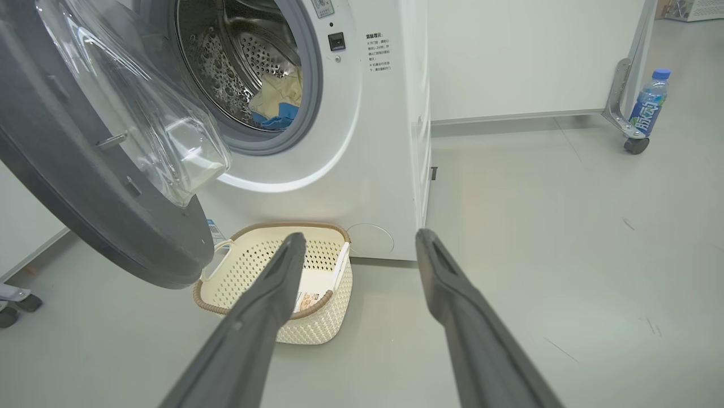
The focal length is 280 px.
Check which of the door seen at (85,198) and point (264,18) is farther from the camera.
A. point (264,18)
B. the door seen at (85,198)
A

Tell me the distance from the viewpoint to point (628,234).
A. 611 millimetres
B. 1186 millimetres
A

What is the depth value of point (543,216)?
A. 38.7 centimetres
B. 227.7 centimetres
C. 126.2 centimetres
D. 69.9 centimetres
D

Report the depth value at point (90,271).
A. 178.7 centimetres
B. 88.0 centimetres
B

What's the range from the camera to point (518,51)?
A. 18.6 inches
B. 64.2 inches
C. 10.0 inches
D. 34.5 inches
D

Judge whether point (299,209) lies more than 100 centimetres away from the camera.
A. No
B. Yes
A

